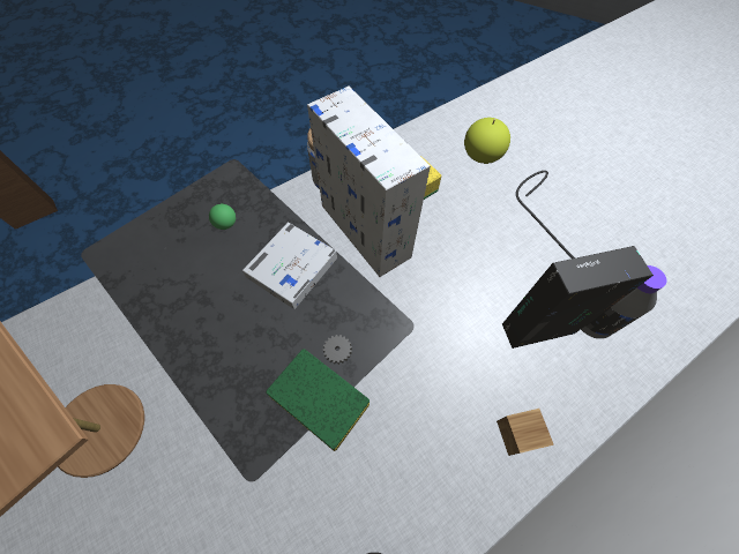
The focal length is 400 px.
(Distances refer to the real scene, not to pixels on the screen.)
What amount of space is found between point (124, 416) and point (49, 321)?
0.637 feet

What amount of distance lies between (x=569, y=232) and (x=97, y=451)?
72.5cm

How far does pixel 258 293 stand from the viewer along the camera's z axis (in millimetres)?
585

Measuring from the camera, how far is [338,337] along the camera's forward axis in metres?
0.545

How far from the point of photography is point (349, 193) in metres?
0.524

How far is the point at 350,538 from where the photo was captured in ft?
1.466

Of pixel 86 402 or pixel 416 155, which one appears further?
pixel 86 402

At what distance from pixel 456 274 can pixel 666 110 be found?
0.582 metres

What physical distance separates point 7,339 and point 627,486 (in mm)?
731

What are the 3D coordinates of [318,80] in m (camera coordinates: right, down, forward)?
(-0.286, -1.097, 2.234)

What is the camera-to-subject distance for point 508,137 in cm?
66.6

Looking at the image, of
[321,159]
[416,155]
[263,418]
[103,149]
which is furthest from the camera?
[103,149]

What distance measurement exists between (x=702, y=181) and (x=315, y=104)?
68.2 cm

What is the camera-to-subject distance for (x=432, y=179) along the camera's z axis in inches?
25.29

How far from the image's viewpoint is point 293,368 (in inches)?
19.87

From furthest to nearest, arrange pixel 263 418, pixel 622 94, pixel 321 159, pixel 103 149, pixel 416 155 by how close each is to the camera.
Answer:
pixel 103 149 → pixel 622 94 → pixel 321 159 → pixel 263 418 → pixel 416 155

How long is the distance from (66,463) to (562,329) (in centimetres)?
63.0

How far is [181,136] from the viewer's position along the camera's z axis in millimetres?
2016

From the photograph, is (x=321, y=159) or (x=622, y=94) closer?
(x=321, y=159)

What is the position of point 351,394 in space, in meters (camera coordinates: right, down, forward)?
(-0.022, 0.144, 0.491)

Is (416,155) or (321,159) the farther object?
(321,159)

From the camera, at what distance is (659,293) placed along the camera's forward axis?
0.596 meters

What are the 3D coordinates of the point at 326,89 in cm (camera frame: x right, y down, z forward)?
(-23.8, -102.9, 219.8)
